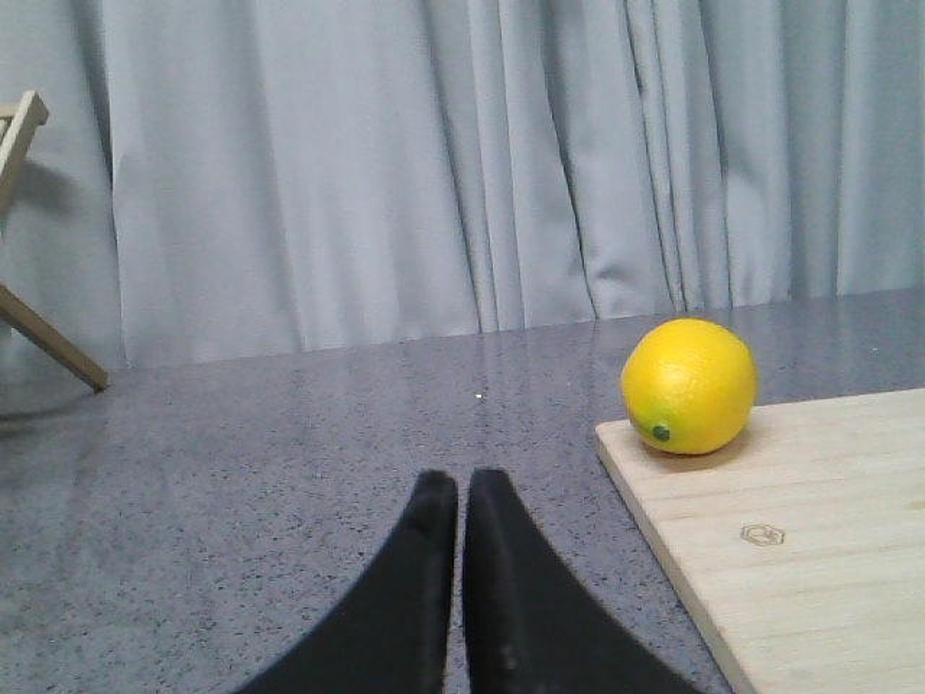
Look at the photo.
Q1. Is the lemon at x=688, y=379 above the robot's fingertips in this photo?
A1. yes

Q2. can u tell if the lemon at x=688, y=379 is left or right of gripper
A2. right

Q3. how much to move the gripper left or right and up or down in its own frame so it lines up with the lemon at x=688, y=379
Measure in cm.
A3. 11.3 to the right, 7.9 down

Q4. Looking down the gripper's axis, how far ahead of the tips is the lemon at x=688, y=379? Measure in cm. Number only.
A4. 21.8

